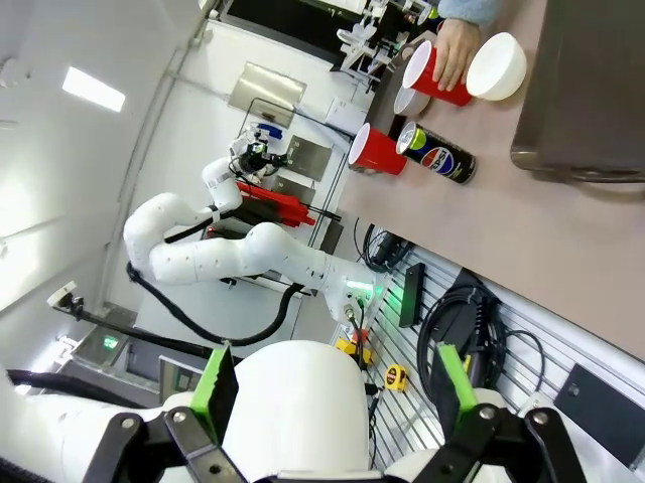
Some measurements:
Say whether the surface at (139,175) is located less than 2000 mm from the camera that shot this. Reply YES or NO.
NO
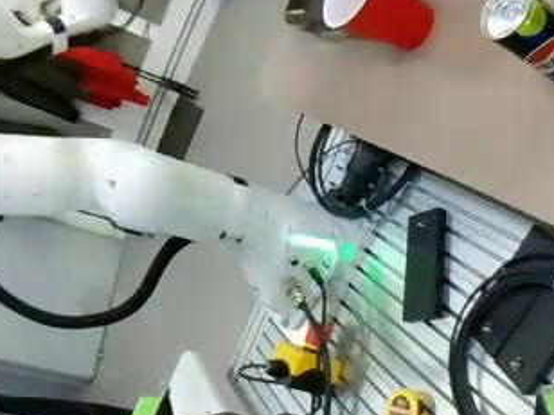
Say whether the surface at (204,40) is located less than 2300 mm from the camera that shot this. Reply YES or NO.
NO
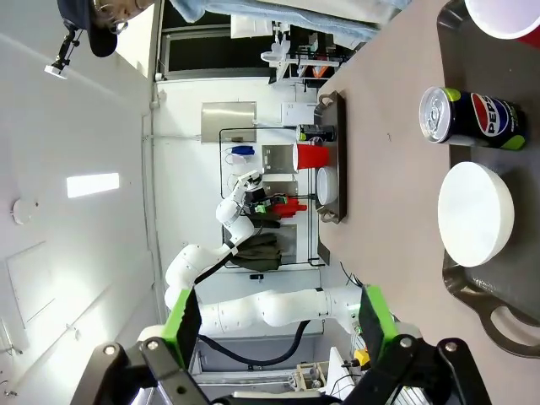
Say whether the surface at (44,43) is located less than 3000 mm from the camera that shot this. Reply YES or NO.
YES
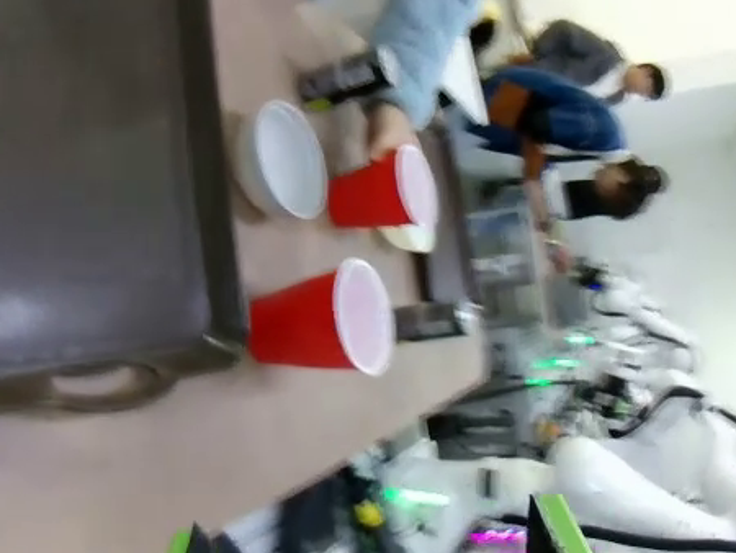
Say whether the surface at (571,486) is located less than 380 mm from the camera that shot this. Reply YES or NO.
NO
